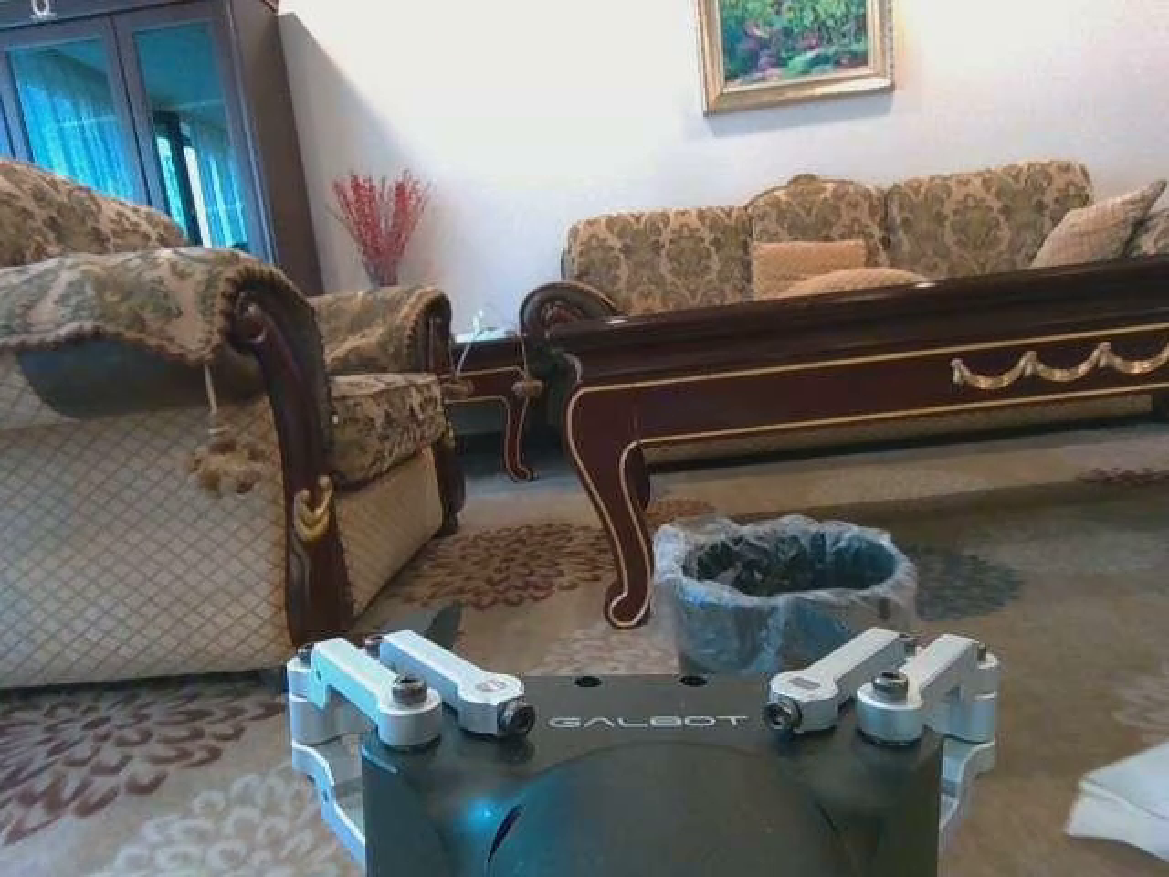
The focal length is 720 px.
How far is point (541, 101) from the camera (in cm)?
311.4
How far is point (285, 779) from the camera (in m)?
0.868
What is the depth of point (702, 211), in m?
2.908
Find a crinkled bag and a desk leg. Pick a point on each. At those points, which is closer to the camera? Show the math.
Crinkled bag: at (806, 602), depth ~ 57.4 cm
Desk leg: at (598, 421), depth ~ 116.0 cm
Compare the depths: 57.4 < 116.0
Answer: crinkled bag
